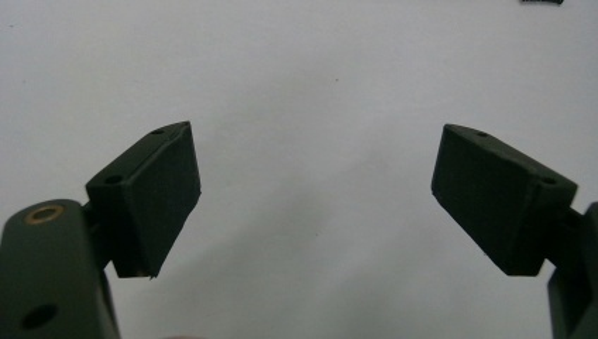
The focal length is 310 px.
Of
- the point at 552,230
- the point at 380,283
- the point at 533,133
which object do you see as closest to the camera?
the point at 552,230

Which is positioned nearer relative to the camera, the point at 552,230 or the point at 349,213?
the point at 552,230

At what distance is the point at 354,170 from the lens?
0.151 meters

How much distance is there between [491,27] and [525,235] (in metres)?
0.163

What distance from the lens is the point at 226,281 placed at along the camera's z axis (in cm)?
13.3

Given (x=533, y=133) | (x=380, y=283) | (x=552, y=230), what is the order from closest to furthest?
(x=552, y=230), (x=380, y=283), (x=533, y=133)

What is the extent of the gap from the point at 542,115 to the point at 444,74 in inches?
2.12

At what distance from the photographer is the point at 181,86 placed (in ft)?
0.570

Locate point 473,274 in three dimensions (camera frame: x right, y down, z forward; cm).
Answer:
(7.5, 4.5, 13.1)

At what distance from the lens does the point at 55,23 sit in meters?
0.195

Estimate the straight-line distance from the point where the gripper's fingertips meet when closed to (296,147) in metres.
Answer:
0.050

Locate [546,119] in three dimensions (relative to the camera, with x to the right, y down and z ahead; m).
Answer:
(0.130, -0.026, 0.159)

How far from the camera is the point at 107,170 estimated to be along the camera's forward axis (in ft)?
0.234

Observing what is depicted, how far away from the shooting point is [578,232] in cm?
6.5

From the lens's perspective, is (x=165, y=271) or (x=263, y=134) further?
(x=263, y=134)

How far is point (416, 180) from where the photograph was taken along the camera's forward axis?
0.148 m

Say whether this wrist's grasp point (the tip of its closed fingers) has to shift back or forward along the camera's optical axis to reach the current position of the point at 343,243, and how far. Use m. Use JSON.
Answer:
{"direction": "forward", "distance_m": 0.030}

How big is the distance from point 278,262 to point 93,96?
0.141 metres

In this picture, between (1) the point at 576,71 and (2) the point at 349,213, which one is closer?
(2) the point at 349,213

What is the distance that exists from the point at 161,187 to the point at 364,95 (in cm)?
12.2

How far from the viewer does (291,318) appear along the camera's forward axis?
0.127 metres

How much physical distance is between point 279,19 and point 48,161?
0.499 ft

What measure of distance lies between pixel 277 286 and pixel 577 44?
0.214m

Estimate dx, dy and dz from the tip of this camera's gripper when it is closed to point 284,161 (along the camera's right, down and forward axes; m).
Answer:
(-0.012, 0.001, 0.046)

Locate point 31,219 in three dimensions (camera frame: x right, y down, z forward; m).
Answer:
(-0.057, 0.011, 0.065)

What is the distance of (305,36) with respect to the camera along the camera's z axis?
0.185 m

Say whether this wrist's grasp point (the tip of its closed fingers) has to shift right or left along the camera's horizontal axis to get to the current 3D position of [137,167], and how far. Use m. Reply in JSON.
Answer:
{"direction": "left", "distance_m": 0.043}
